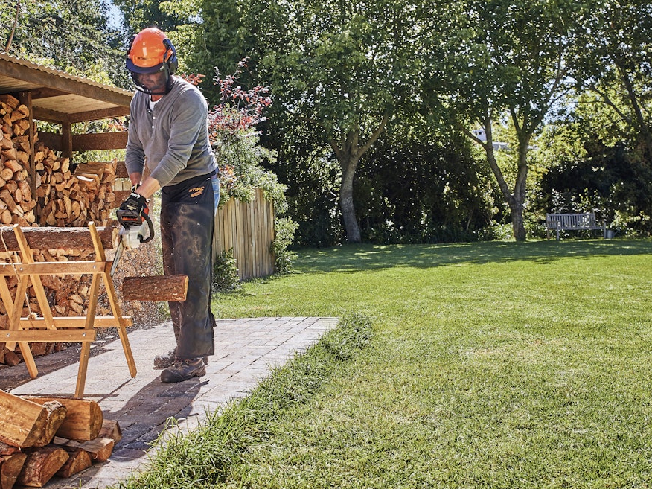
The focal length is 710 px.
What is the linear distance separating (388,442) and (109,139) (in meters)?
4.45

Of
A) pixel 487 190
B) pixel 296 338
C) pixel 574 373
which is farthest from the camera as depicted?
pixel 487 190

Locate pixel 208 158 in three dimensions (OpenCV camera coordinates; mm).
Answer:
(-744, -542, 4501)

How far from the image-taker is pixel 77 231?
3.95 metres

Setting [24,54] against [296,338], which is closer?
[296,338]

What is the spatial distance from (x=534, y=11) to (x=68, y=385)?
19086 mm

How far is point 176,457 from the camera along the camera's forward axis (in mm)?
2905

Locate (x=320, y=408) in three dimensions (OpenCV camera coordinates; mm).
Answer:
(-31, 873, 3793)

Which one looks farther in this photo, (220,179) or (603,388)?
(220,179)

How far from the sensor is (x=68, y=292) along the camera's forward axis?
5.92m

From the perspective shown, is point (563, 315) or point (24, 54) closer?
point (563, 315)

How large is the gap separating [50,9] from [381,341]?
10912mm

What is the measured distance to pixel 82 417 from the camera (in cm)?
296

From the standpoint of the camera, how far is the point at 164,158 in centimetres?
406

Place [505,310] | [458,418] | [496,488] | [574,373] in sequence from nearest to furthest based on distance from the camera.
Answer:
1. [496,488]
2. [458,418]
3. [574,373]
4. [505,310]

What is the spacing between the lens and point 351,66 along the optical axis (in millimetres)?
18980

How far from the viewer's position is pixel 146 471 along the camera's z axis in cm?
281

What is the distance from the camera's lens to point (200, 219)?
443 cm

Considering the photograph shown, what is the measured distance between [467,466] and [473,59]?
17997mm

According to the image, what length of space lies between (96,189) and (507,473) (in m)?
4.84

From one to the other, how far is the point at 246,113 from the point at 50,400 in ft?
37.7

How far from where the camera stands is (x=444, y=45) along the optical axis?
19518mm

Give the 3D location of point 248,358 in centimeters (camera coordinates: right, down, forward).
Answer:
(-55, 81, 502)
